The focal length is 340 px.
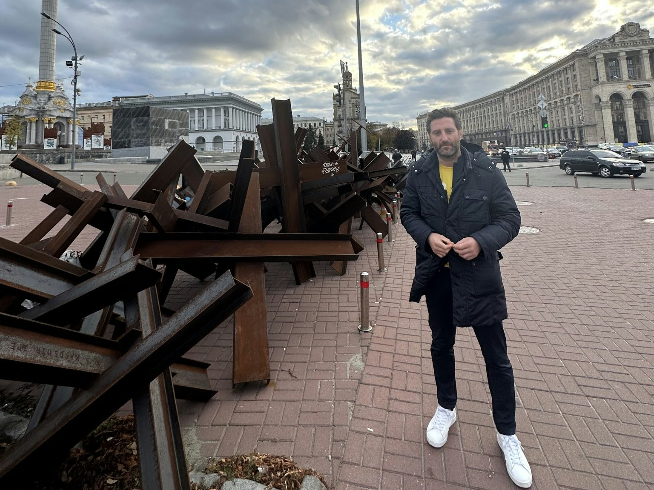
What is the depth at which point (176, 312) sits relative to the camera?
1.50m

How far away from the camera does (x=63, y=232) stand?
288 cm

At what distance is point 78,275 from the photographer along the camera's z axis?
7.72 feet

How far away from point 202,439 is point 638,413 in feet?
10.8

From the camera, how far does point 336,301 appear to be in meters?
4.95

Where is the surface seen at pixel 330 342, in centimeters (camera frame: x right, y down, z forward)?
(4, 109, 379)

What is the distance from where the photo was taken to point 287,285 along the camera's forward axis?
18.8 feet

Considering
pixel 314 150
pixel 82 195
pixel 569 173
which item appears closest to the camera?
pixel 82 195

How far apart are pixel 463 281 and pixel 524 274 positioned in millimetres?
4756

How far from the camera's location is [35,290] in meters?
2.01

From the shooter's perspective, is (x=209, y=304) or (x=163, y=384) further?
(x=163, y=384)

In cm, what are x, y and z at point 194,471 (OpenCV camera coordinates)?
(-82, 141, 210)

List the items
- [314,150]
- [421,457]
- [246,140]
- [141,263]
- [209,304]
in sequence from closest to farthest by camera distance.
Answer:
[209,304] < [141,263] < [421,457] < [246,140] < [314,150]

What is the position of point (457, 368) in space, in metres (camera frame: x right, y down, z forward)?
(1.26, 1.19, 3.26)

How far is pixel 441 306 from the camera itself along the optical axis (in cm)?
235

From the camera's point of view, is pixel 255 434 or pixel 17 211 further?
pixel 17 211

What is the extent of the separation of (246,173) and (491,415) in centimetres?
293

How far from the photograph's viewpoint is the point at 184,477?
1650 millimetres

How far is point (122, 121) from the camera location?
46.2 meters

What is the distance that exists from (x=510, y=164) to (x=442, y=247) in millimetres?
46918

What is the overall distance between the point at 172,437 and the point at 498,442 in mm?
2041

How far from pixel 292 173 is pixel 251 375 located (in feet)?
8.78

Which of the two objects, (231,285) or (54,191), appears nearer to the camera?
(231,285)
